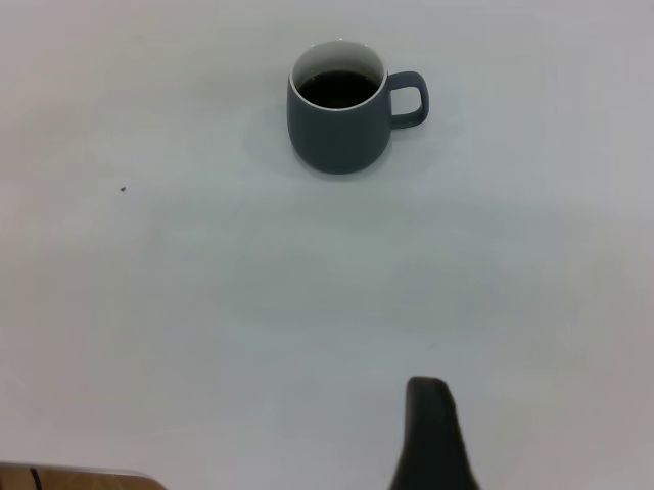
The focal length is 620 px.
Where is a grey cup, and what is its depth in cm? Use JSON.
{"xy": [340, 121], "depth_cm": 51.6}
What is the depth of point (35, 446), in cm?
45.9
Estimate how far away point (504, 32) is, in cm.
67.1
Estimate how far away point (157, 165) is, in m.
0.59
